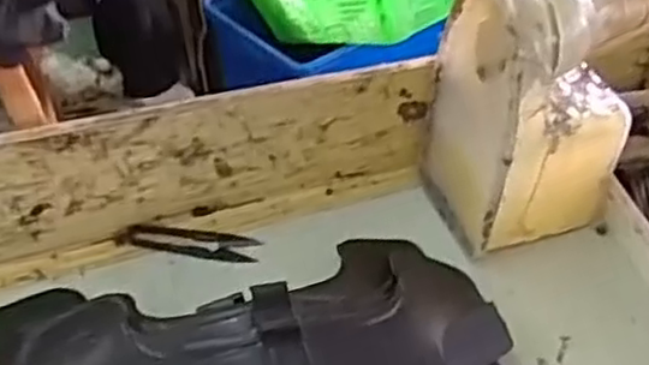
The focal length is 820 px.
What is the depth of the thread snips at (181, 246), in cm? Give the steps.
Endpoints: (118, 242), (256, 259)
Real span ≈ 10.7 cm
Apparent span = sqrt((256 - 118)^2 + (259 - 242)^2) = 139 px
Distance = focal length * real span / apparent span = 820 * 10.7 / 139 = 63.1 cm
